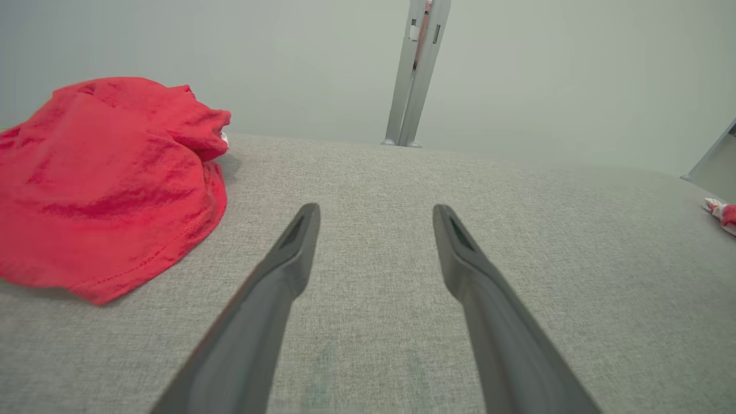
How far is pixel column 393, row 298 from me, looking through this camera? Answer in cm. -> 18.4 centimetres
Say which is more distant from the camera: pixel column 149, row 367 or pixel column 384, row 214. -> pixel column 384, row 214
Would you say pixel column 167, row 202 sits under 10 centimetres away from the camera? -> no
Tell me the distance from the viewpoint to pixel column 391, row 80. Answer in cm. -> 61.4 centimetres
Is it pixel column 641, row 237 or pixel column 73, row 378 that's closer to the camera? -> pixel column 73, row 378
